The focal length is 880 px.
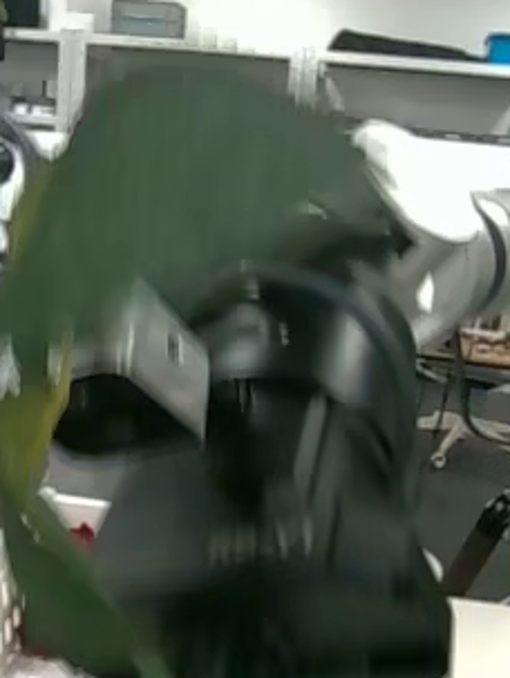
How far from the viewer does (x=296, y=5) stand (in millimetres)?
5880

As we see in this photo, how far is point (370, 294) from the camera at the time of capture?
0.301 m

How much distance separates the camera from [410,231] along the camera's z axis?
1.120 ft

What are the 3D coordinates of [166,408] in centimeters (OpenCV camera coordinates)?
(-2.1, 1.7, 20.8)

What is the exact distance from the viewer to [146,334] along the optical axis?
7.92 inches

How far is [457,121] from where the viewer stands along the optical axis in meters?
5.593

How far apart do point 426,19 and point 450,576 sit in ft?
16.611

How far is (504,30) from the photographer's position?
5694 millimetres

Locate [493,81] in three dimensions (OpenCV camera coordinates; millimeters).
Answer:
(1461, -1576, 5548)

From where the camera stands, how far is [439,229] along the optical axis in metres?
0.347

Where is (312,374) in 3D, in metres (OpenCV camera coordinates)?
(0.016, 0.011, 0.256)

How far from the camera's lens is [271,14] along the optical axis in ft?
19.379

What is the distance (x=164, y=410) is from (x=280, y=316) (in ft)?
0.259

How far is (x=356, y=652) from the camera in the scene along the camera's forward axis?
0.212 m

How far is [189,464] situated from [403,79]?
224.68 inches
